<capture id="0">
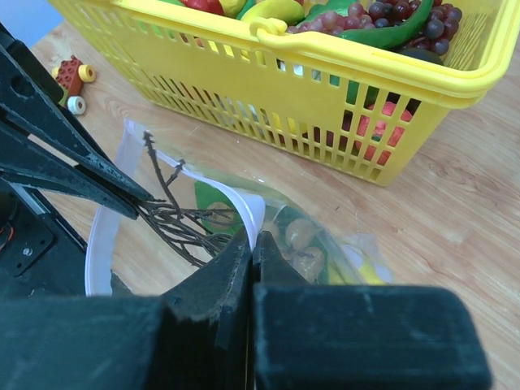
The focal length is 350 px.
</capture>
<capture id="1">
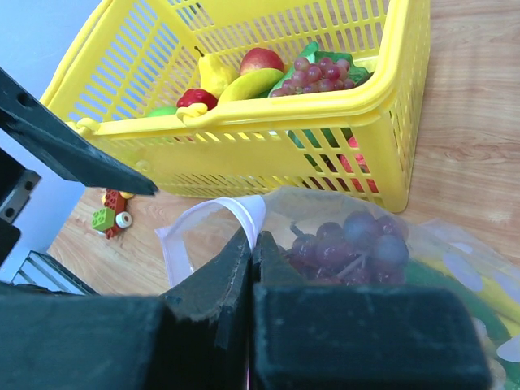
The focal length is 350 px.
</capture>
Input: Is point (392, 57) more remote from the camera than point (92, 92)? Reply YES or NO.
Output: NO
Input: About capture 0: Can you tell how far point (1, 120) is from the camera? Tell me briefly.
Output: 14.8 centimeters, roughly.
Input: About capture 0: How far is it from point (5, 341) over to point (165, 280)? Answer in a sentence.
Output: The distance is about 41.9 centimeters.
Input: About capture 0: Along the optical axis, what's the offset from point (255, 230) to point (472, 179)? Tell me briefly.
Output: Just about 28.6 centimeters.
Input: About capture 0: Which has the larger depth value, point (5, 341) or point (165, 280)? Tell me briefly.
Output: Point (165, 280), by depth.
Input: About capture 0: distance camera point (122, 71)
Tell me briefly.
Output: Roughly 45.7 centimeters from the viewpoint.
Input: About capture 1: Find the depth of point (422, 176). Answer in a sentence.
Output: The camera is 40.6 centimeters from point (422, 176).
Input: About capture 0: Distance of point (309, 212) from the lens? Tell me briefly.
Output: About 43.4 centimeters from the camera.
